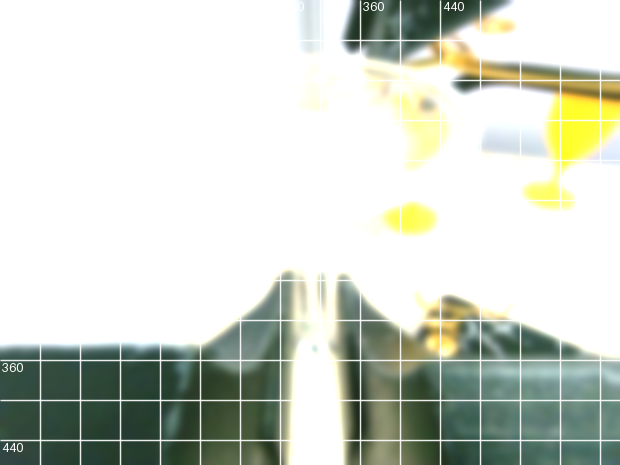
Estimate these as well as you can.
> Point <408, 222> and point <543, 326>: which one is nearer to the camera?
Point <543, 326>.
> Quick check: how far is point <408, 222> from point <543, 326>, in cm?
Approximately 21.2 cm.
